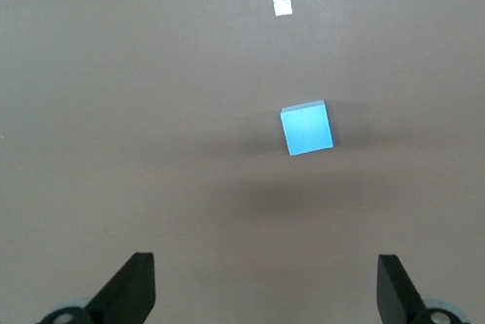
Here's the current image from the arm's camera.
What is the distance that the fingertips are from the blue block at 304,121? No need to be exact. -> 38 cm
